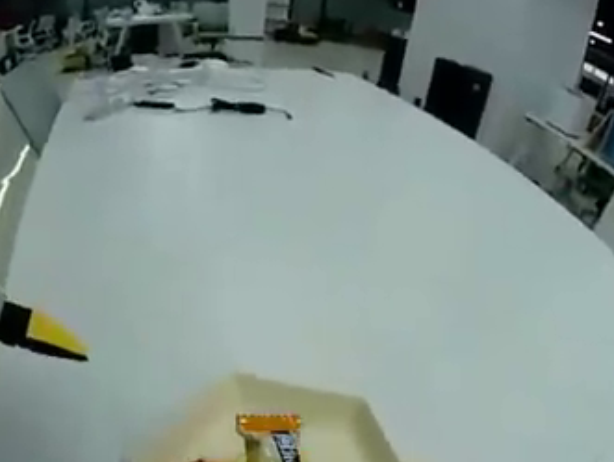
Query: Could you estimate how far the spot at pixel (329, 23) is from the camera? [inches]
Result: 216.8 inches.
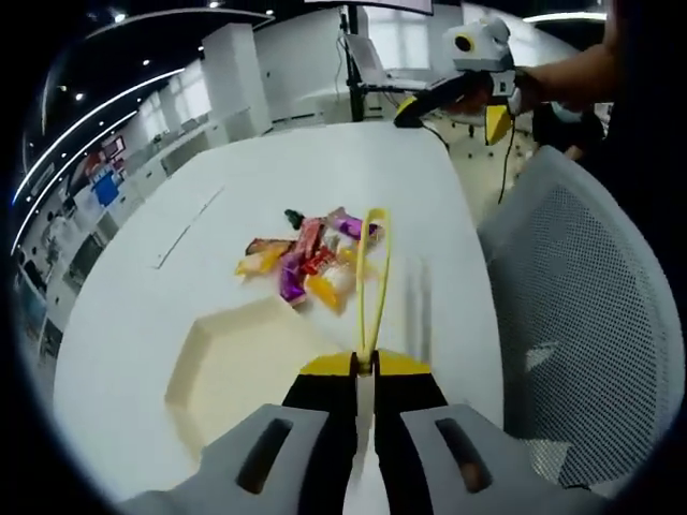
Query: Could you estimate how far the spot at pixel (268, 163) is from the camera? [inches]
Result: 22.8 inches.
